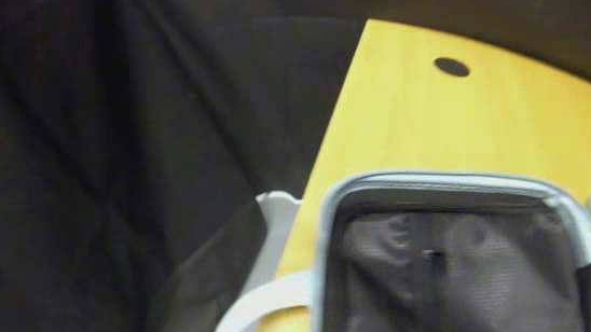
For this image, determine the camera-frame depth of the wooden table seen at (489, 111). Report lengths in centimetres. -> About 40.6 centimetres.
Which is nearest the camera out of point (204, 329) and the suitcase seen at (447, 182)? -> Going with the suitcase seen at (447, 182).
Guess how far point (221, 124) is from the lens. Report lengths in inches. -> Approximately 30.0 inches.
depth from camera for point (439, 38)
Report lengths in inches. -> The depth is 21.4 inches.
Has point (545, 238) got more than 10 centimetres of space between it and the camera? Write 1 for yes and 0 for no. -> 1
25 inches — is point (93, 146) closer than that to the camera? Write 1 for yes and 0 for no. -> 1
